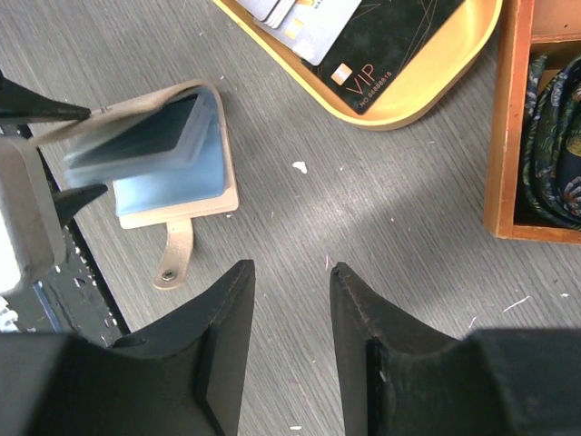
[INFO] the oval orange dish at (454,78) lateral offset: 3 in right
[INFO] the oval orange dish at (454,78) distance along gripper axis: 4 in
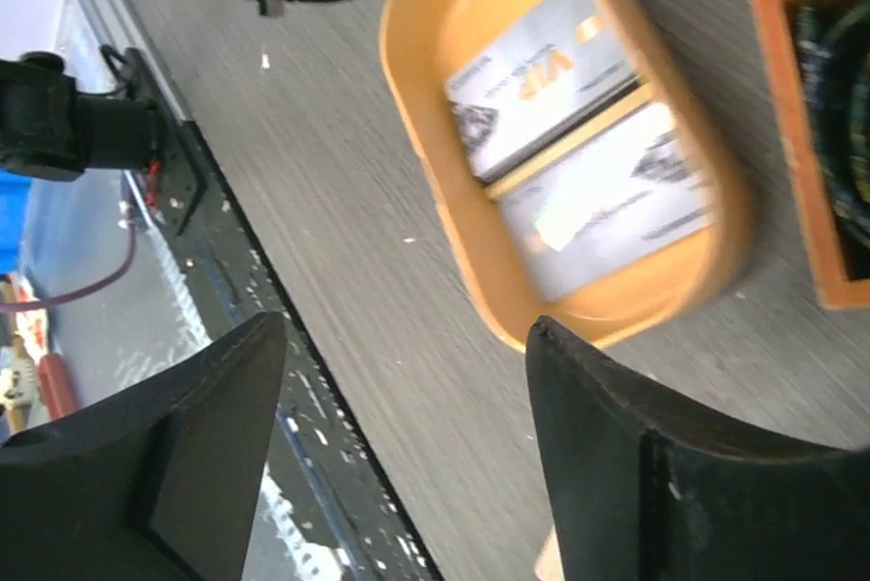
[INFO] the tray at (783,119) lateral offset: 4 in right
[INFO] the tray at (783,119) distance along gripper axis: 2 in
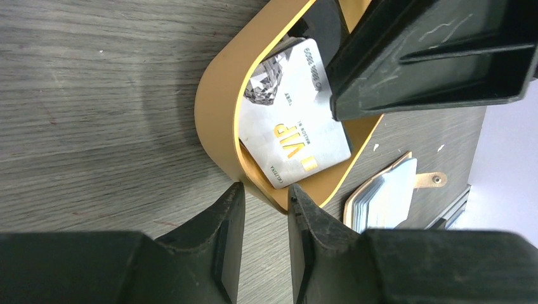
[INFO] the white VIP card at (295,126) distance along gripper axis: 1 in
